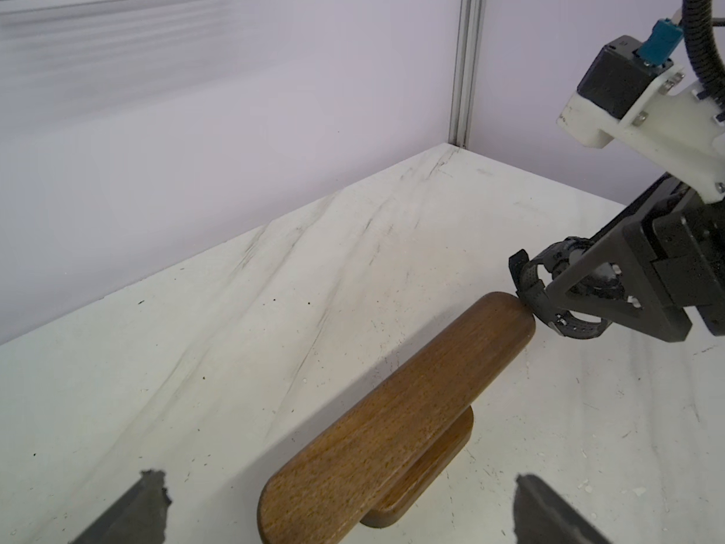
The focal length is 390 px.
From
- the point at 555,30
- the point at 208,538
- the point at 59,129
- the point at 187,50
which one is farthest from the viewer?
the point at 555,30

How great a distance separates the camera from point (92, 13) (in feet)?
1.291

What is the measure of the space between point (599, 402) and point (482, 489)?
0.139 m

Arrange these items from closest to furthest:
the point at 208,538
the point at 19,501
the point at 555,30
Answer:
1. the point at 208,538
2. the point at 19,501
3. the point at 555,30

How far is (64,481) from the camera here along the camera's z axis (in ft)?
1.043

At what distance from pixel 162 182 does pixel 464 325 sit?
16.49 inches

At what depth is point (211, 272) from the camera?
0.524 metres

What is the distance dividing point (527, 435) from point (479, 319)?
0.105 meters

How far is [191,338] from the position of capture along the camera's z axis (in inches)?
17.13

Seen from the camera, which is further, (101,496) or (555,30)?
(555,30)

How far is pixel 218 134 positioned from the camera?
0.529 m

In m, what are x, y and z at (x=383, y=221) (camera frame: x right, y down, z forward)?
(0.030, -0.072, 0.603)

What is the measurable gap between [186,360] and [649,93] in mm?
426

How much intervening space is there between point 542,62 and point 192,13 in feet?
1.812

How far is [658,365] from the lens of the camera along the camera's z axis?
39.1 cm

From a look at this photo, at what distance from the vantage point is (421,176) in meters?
0.710

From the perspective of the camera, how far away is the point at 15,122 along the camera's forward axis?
0.388 meters

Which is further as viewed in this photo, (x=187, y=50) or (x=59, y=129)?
(x=187, y=50)

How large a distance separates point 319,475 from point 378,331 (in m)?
0.209

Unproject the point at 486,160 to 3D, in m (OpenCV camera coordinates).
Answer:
(0.229, -0.193, 0.747)

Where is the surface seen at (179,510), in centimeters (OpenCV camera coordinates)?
(-14.4, 17.4, 30.0)

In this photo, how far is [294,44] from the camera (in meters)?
0.547

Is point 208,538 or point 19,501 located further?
point 19,501
